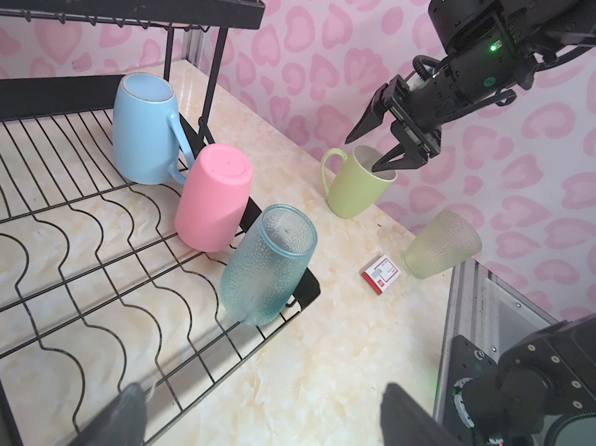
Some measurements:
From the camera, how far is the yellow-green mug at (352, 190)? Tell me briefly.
I'd estimate 480 millimetres.

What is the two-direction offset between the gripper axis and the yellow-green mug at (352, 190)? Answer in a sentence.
It's 150 millimetres to the right and 70 millimetres down in the gripper's frame.

